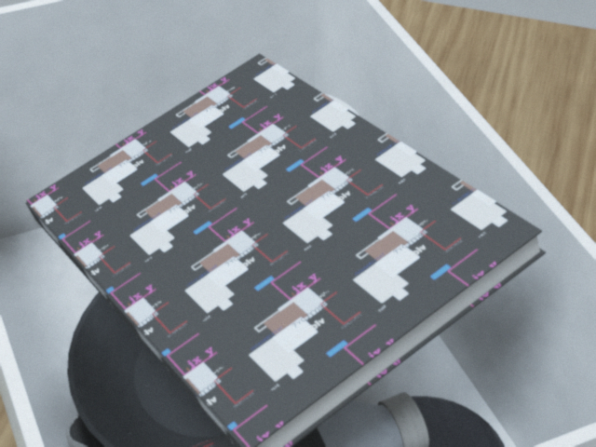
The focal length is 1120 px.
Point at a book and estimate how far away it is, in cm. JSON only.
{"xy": [279, 249], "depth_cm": 50.7}
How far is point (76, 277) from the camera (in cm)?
71.2
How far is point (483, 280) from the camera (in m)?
0.467
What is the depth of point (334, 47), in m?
0.710
